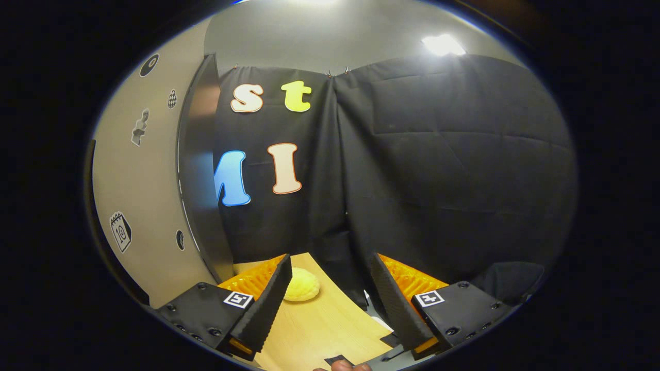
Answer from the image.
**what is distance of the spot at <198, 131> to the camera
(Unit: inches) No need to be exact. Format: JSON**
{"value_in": 12}

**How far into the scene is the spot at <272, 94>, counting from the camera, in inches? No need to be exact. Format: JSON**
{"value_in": 31}

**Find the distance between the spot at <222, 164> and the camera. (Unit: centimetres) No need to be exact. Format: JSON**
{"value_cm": 65}

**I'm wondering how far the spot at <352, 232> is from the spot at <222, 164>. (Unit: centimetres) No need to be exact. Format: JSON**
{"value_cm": 79}

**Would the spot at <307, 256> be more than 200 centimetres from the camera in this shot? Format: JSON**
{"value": false}

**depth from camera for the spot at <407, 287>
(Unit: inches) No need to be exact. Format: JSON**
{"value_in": 3}

